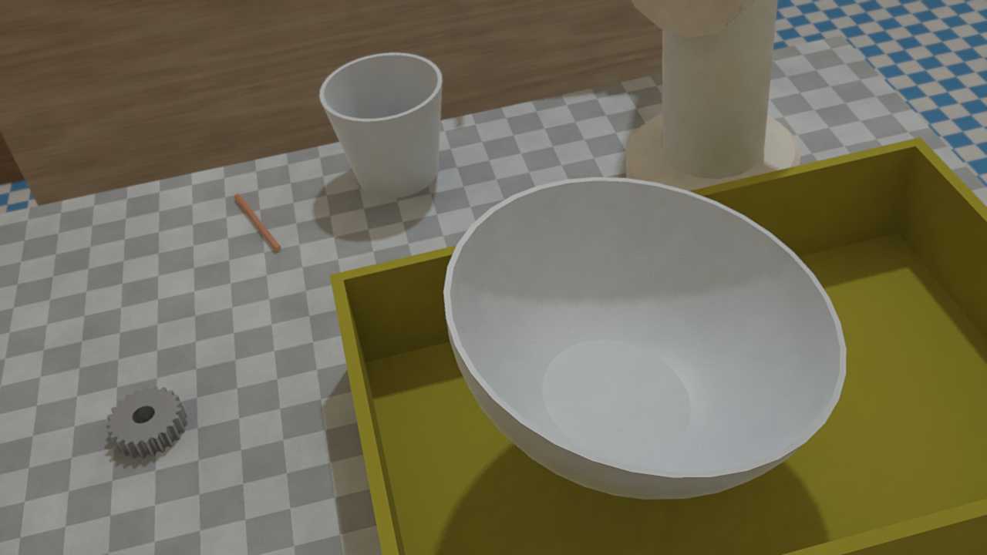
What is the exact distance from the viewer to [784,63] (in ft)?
2.90

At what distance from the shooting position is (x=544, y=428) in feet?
1.79

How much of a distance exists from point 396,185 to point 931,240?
1.220 ft

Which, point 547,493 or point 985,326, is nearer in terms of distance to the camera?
point 547,493

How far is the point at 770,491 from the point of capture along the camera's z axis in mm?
577

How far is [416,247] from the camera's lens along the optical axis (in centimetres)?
76.0

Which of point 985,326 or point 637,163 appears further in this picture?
point 637,163

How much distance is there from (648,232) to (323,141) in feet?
2.02

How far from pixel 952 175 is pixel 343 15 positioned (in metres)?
0.62

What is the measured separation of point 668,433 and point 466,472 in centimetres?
12.2

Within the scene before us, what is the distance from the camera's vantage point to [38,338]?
0.73 m

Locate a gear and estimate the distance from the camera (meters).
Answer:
[146,422], 0.645 meters

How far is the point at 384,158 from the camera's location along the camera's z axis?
770 mm

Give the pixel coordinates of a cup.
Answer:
(392, 141)

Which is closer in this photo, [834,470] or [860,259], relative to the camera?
[834,470]

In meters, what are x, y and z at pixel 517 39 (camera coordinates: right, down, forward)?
(0.025, -0.249, 1.115)

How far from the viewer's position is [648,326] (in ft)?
1.98

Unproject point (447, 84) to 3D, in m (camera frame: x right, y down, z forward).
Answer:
(-0.049, -0.205, 1.132)

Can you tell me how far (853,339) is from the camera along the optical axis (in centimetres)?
65.1
